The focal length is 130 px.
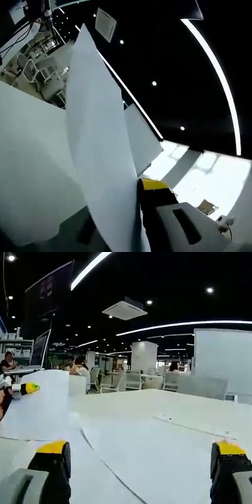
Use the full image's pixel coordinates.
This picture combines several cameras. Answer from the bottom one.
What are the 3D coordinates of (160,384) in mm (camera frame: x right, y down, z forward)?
(969, 178, 3702)

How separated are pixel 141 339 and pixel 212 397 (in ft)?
15.68

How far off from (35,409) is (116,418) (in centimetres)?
25.8

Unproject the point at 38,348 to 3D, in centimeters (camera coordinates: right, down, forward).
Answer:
(-61.7, -21.3, 77.4)

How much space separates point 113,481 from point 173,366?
3877mm

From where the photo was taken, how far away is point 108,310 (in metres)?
3.27

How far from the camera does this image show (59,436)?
26.1 centimetres

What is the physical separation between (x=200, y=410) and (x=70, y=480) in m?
0.56

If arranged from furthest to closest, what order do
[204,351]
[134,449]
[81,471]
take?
[204,351]
[134,449]
[81,471]

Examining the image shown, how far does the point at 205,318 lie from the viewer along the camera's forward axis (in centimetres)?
332.7

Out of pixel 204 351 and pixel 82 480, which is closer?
pixel 82 480

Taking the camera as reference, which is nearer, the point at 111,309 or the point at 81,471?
the point at 81,471

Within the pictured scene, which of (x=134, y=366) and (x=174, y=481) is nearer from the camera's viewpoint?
(x=174, y=481)

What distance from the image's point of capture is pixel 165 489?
129 millimetres

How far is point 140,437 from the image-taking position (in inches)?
11.66

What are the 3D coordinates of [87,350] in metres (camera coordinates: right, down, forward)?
(-1.545, -1.126, 5.167)

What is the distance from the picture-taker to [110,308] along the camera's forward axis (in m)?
3.12

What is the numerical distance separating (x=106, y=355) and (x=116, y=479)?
17.638ft

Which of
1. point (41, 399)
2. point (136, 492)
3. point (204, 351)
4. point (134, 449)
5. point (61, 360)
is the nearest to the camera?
point (136, 492)

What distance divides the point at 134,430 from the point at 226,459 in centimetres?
29.2

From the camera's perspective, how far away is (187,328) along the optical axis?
427.4cm

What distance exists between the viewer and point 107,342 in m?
5.25

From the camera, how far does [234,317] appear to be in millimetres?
2716
